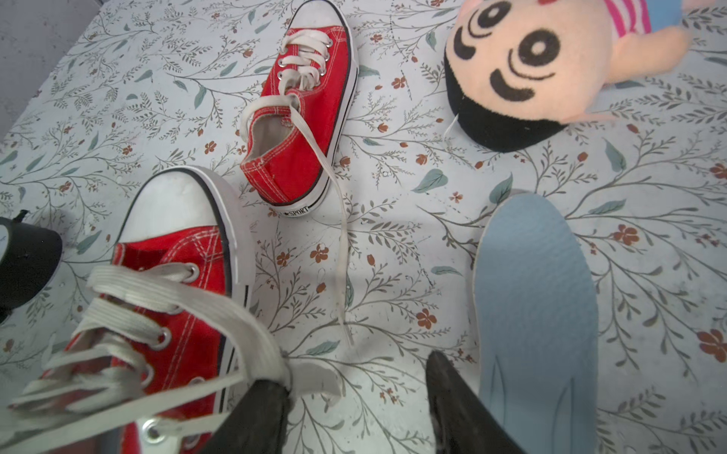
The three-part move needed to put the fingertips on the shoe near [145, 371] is 11 centimeters to the left, 3 centimeters down and 2 centimeters forward.
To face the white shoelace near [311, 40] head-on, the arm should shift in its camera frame up.
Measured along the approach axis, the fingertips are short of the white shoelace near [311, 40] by 26 centimeters.
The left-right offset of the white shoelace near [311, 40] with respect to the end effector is 5 centimeters to the left.
